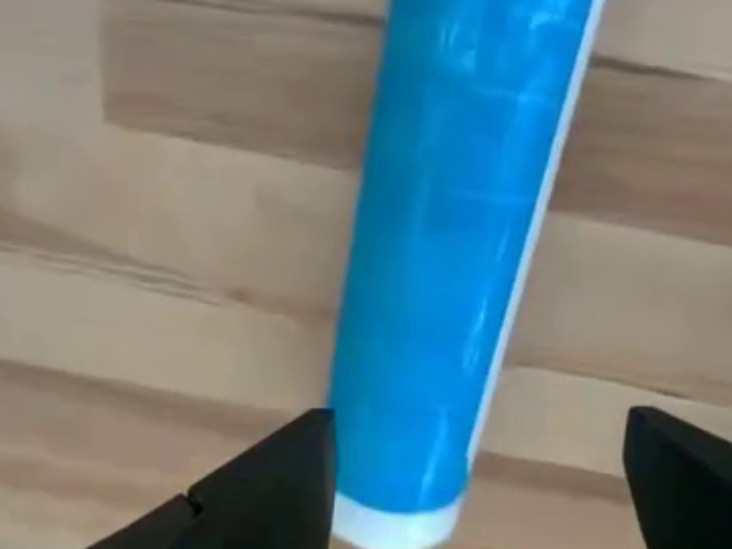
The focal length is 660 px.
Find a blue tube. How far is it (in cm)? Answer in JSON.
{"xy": [492, 11], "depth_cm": 13.0}
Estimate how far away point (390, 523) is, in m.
0.182
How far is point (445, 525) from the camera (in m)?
0.189
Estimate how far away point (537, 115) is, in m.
0.136
